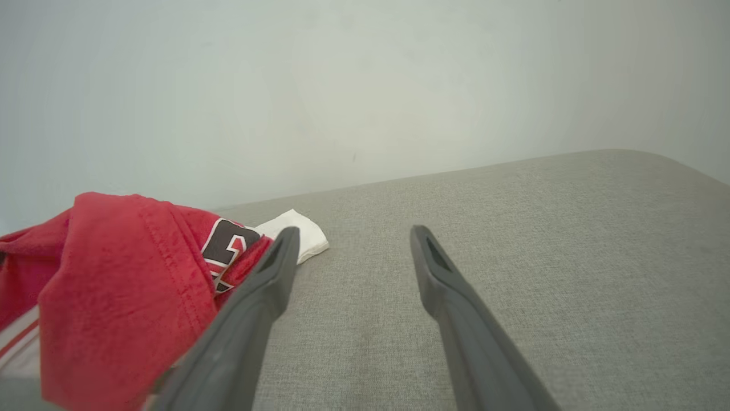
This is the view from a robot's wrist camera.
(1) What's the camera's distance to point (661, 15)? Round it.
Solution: 16 in
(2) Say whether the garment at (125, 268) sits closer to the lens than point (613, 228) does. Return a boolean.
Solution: true
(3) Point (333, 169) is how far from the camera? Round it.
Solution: 23 in
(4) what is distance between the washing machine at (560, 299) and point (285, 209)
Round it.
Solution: not in the image
